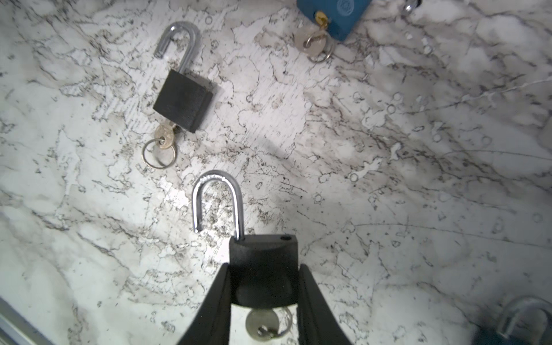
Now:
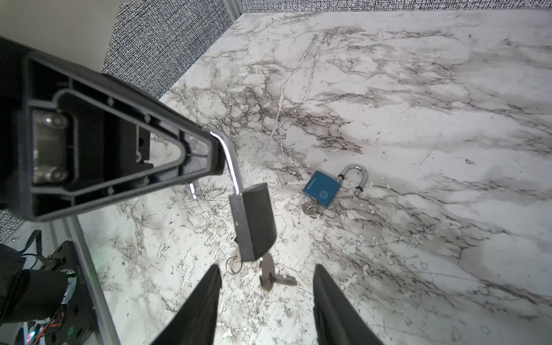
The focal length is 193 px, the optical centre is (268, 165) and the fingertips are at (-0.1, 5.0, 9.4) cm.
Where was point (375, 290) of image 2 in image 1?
[404, 179]
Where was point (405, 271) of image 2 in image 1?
[456, 151]
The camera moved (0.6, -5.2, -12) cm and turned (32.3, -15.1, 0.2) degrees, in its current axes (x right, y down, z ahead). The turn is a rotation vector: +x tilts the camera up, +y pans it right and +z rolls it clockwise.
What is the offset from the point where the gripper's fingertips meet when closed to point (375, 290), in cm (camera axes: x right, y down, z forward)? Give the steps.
In image 1: (404, 179)
Lens distortion: small
Corrected for the turn = (404, 179) rotated by (-32.3, 15.1, -0.2) degrees = (565, 337)
Parallax in x = 565 - 375 = 190 px
Pixels from centre = 565 - 268 = 297 px
Depth = (focal length * move right - pixels from centre * move ahead) / parallax = (193 * 0.6 - 297 * (-12)) / 190 = (115.8 - (-3564)) / 190 = 3679.8 / 190 = 19.4 cm
Right of the camera ≈ 10.8 cm
Down from the camera ≈ 11.8 cm
From the fingertips = (right, down, depth) - fingertips = (10.8, 11.8, 19.4) - (-0.1, 5.0, 9.4) = (10.9, 6.8, 10.0) cm
Between the fingers? no
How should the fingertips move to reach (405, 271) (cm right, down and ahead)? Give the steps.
In image 1: (456, 151)
Lens distortion: small
Corrected for the turn = (456, 151) rotated by (-32.3, 15.1, -0.2) degrees = (645, 289)
Parallax in x = 645 - 405 = 240 px
Pixels from centre = 645 - 268 = 377 px
Depth = (focal length * move right - pixels from centre * move ahead) / parallax = (193 * 0.6 - 377 * (-12)) / 240 = (115.8 - (-4524)) / 240 = 4639.8 / 240 = 19.3 cm
Right of the camera ≈ 13.9 cm
Down from the camera ≈ 10.0 cm
From the fingertips = (right, down, depth) - fingertips = (13.9, 10.0, 19.3) - (-0.1, 5.0, 9.4) = (14.0, 5.0, 9.9) cm
Between the fingers? no
